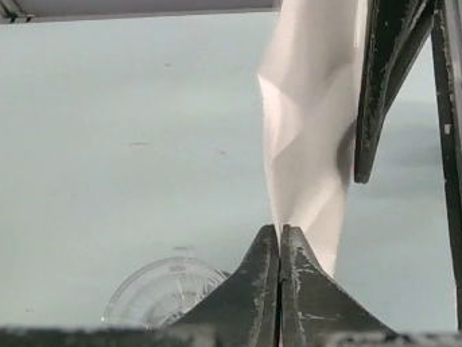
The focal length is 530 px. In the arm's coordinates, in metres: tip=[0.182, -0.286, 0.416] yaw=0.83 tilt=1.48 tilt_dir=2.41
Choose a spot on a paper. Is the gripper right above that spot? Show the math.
Paper: pixel (311, 69)
Where the gripper would land: (280, 238)
Error right in the picture ≈ 0.013 m
Error up in the picture ≈ 0.033 m
Picture right, in the arm's axes = (cos(yaw), sin(yaw)) = (cos(0.83), sin(0.83)) = (0.675, 0.738)
Picture up, in the arm's axes = (-sin(yaw), cos(yaw)) = (-0.738, 0.675)
Move = error right × picture right + error up × picture up = 0.013 × (0.675, 0.738) + 0.033 × (-0.738, 0.675) = (-0.016, 0.032) m
New position = tip + move = (0.182, -0.286) + (-0.016, 0.032) = (0.166, -0.254) m
Distance to move = √((-0.016)² + 0.032²) = 0.036 m
Lined up (within 0.02 m)? 0.036 ≥ 0.02, so no
